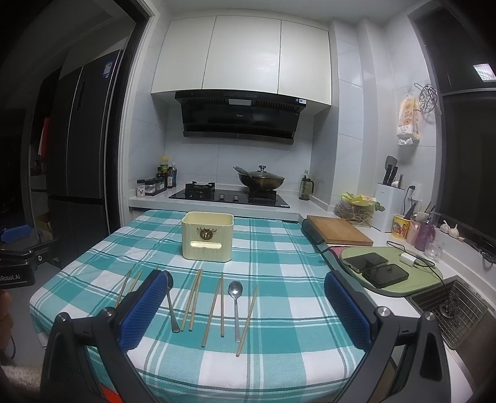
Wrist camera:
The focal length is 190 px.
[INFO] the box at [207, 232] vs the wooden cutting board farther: The wooden cutting board
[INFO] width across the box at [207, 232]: 6 inches
